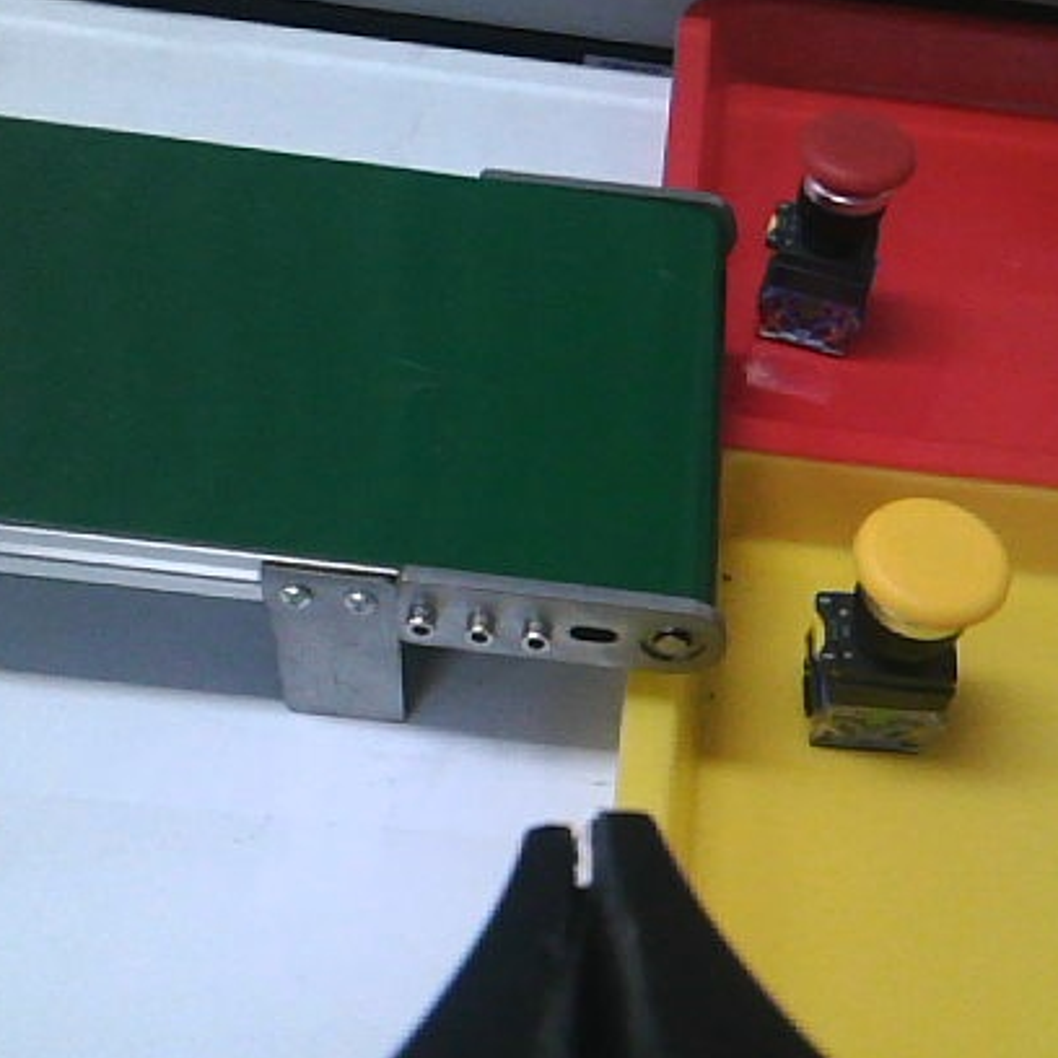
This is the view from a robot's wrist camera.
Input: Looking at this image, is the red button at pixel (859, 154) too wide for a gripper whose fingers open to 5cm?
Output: No
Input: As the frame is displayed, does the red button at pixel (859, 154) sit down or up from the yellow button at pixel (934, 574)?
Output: Up
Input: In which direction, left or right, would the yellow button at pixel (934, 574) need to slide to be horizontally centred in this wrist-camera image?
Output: Left
